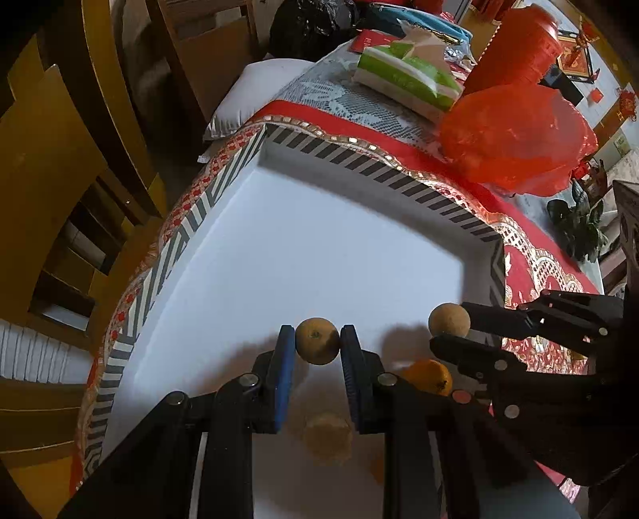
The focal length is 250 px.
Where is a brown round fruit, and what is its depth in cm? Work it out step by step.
Position in the image: (316, 334)
Edges: (317, 317), (317, 364)
Size in the image = 364 - 317 = 47 px
Physical size ≈ 2.4 cm
Depth = focal length × physical size / size in the image = 250 × 2.4 / 47 = 12.8 cm
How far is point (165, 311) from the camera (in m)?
0.134
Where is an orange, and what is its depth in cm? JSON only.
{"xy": [429, 375], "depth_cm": 12.3}
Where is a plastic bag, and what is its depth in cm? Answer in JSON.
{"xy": [511, 155], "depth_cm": 19.6}
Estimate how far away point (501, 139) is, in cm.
19.4
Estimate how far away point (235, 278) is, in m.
0.153
